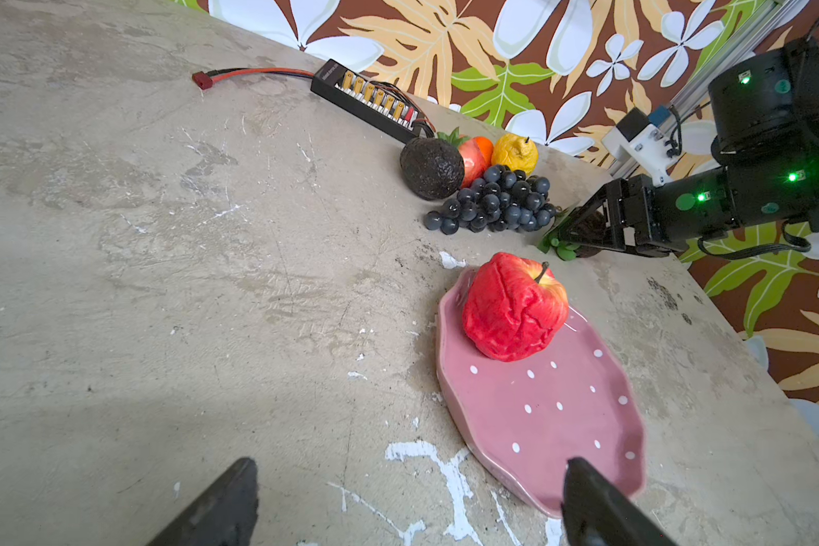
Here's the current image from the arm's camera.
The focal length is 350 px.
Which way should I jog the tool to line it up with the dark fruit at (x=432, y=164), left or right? right
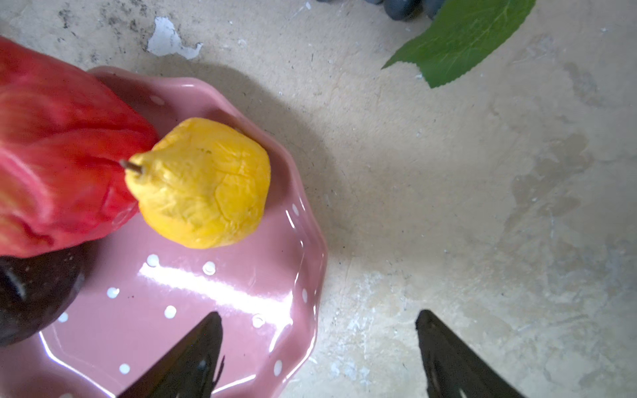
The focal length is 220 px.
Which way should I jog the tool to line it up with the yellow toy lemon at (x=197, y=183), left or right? left
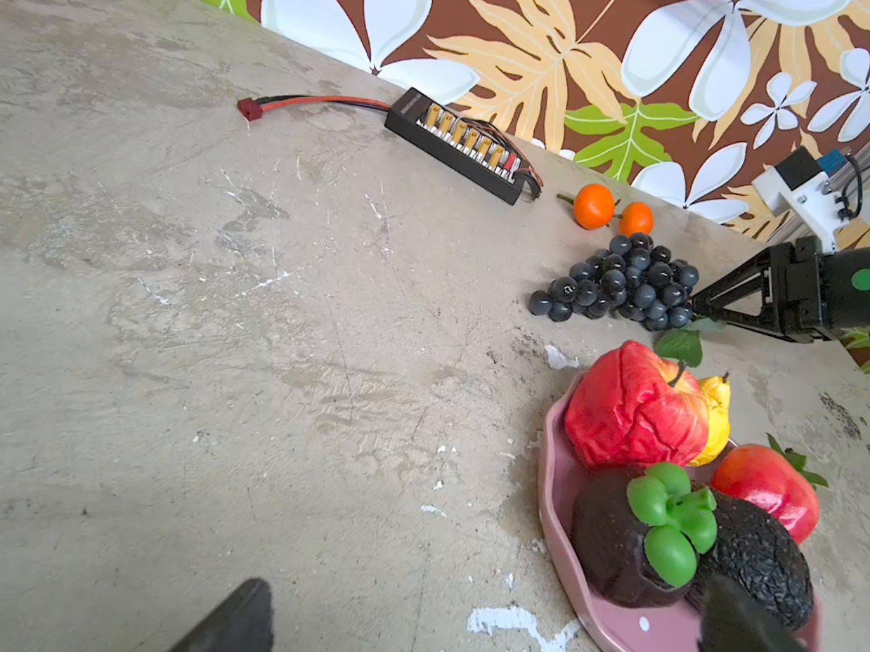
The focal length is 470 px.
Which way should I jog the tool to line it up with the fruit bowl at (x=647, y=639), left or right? right
